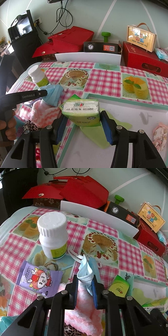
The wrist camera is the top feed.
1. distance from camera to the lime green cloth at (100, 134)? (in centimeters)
About 15.1 cm
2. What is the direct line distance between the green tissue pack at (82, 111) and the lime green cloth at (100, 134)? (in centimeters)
About 10.9 cm
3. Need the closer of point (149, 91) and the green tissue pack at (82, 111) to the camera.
The green tissue pack at (82, 111)
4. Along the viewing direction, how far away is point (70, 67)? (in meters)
About 0.376 m
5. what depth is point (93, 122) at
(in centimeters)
About 10.8 cm
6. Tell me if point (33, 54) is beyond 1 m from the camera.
No
